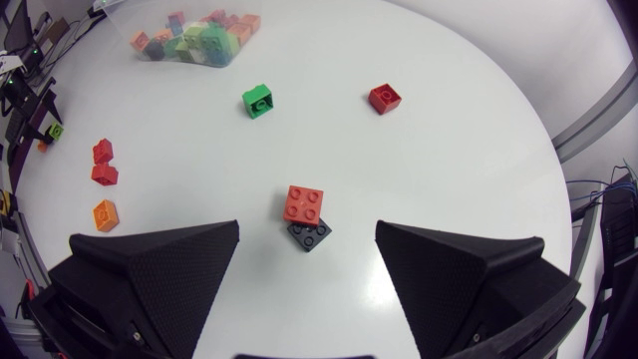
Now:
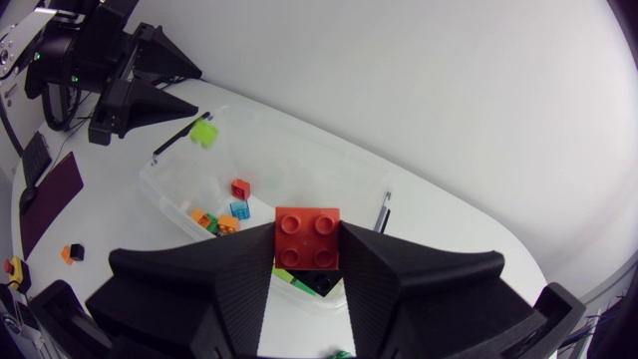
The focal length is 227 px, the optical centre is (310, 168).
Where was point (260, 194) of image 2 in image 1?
[192, 16]
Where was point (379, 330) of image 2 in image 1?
on the gripper
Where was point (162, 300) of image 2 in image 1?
on the gripper
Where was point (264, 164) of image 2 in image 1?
out of view
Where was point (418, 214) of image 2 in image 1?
[342, 7]
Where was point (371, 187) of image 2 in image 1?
out of view
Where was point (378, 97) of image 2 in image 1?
out of view
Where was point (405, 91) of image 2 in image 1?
out of view
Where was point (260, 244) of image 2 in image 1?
on the gripper
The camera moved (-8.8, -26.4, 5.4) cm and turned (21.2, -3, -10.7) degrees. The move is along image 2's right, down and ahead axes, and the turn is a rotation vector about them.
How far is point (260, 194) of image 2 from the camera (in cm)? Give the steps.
Match in image 1: (192, 16)
Lens distortion: too large to triangulate
Depth ≈ 41.9 cm
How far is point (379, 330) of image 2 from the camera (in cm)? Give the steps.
Match in image 1: it moves with the camera, so can't triangulate
Depth ≈ 4.9 cm
